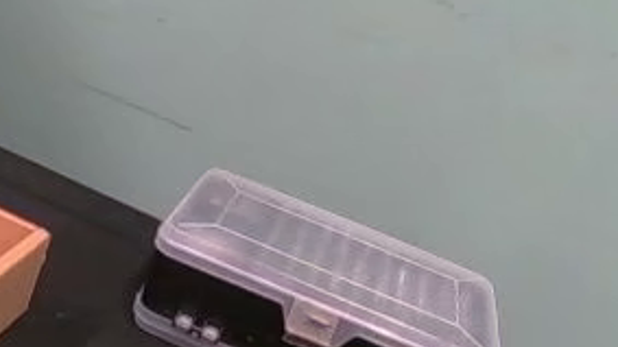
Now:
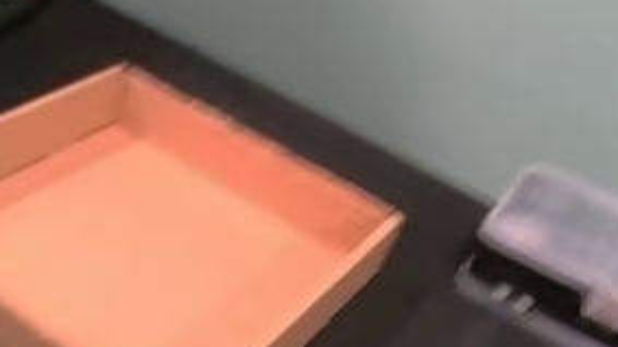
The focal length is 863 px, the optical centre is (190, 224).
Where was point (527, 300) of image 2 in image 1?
[216, 326]
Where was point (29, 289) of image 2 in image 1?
out of view
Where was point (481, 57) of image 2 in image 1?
[159, 85]
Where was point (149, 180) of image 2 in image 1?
out of view
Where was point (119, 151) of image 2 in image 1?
out of view
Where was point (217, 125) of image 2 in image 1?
out of view
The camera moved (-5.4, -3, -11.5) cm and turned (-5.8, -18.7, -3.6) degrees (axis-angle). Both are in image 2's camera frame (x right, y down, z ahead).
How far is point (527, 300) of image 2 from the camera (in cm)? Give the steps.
Match in image 1: (216, 326)
Lens distortion: small
With the camera's turn undone = (216, 326) rotated by (5.8, 18.7, 3.6) degrees = (506, 252)
Disparity in y = 252 - 300 = -48 px
Pixels from centre = 252 - 224 = 28 px
Depth = (focal length * move down - pixels from centre * move ahead) / disparity = (863 * (-3) - 28 * (-11.5)) / (-48) = (-2589 - (-322)) / (-48) = -2267 / (-48) = 47.2 cm
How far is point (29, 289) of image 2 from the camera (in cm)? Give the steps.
Match in image 1: out of view, so can't triangulate
Depth: about 42.7 cm
